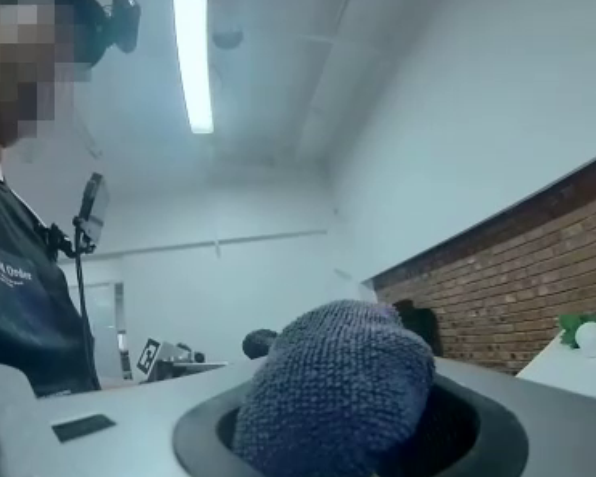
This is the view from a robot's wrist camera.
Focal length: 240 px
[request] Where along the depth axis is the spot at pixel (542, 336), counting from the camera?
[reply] 85.8cm
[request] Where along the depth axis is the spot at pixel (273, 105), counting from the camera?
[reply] 238.6cm
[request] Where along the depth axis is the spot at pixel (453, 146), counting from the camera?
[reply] 123.3cm
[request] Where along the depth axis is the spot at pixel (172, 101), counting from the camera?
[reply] 242.6cm
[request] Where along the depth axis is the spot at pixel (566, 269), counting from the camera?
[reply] 73.7cm
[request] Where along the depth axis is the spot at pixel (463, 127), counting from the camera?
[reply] 113.8cm
